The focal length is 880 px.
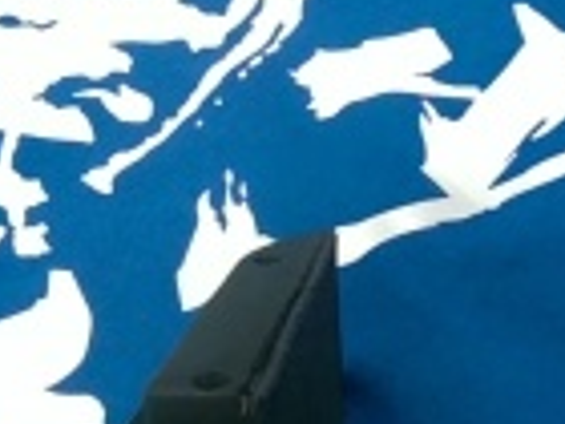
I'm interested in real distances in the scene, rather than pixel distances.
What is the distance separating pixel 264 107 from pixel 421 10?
29mm

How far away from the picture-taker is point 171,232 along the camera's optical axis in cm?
10.8

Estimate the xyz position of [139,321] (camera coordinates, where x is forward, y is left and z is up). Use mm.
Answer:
(103, 15, -12)

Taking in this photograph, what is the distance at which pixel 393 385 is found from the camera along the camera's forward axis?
3.70 inches

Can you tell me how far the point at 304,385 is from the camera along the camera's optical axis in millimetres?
79

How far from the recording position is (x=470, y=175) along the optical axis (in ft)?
0.342

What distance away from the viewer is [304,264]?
87mm

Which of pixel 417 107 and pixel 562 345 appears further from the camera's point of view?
pixel 417 107

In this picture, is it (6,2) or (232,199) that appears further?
(6,2)

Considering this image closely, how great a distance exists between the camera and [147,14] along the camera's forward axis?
13.6 cm

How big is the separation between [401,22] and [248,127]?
1.13 inches

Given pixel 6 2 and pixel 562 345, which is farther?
pixel 6 2

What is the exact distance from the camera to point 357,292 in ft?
0.326

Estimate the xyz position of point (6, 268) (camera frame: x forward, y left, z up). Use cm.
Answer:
(11.0, 3.1, -0.7)

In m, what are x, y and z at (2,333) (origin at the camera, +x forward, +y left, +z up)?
(0.106, 0.030, -0.014)

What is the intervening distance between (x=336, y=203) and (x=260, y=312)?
0.029 meters

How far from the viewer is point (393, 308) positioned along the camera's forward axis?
0.098 m

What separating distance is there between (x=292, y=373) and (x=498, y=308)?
2.9 centimetres

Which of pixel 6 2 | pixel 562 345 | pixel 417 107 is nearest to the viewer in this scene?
pixel 562 345

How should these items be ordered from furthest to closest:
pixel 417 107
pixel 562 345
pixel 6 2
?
pixel 6 2, pixel 417 107, pixel 562 345

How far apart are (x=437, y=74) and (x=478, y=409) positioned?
0.159 feet

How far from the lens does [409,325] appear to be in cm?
9.6
